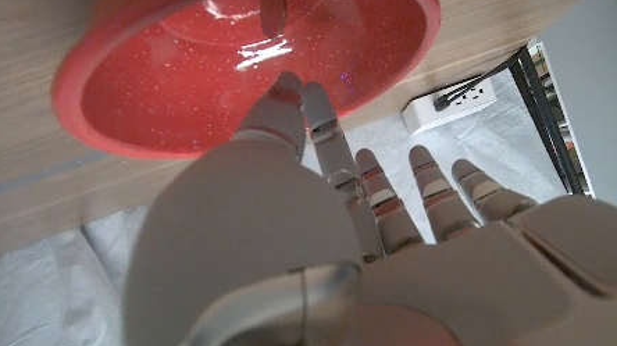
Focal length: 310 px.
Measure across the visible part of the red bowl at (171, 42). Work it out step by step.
Physical size ≈ 13.4 cm
Edge pixels: (85, 37), (434, 37)
Size in the image = 434 - 85 = 349 px
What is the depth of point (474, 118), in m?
0.61
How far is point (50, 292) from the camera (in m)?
0.52
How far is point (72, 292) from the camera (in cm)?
52.3
